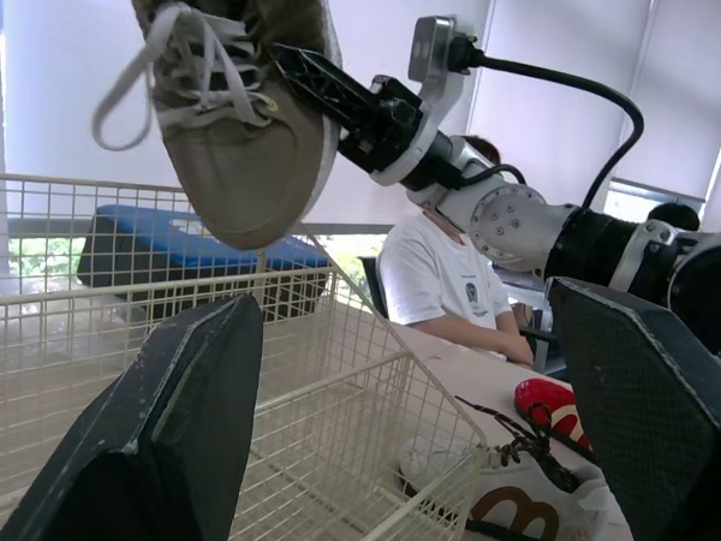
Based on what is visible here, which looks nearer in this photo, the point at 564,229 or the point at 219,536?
the point at 219,536

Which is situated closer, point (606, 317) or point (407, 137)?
point (606, 317)

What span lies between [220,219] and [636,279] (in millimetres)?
242

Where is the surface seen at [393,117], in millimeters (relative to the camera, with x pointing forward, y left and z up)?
(274, -19, 89)

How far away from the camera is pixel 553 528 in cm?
35.2

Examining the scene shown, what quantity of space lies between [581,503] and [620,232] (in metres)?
0.204

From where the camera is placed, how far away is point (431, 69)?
28.4 centimetres

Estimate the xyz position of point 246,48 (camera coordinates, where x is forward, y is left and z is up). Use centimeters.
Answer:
(24.3, 5.9, 11.5)

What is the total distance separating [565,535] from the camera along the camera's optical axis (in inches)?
13.77

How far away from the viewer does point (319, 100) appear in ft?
0.823

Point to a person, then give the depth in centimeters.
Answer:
(446, 281), 101.7 centimeters

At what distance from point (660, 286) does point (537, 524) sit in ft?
0.685

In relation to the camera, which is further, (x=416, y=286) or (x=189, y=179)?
(x=416, y=286)

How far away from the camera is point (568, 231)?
29.7 centimetres

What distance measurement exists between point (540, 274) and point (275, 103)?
0.647ft

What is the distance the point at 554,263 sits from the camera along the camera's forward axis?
0.301 metres

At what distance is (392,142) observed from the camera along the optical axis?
0.286 metres

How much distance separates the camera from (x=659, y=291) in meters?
0.266
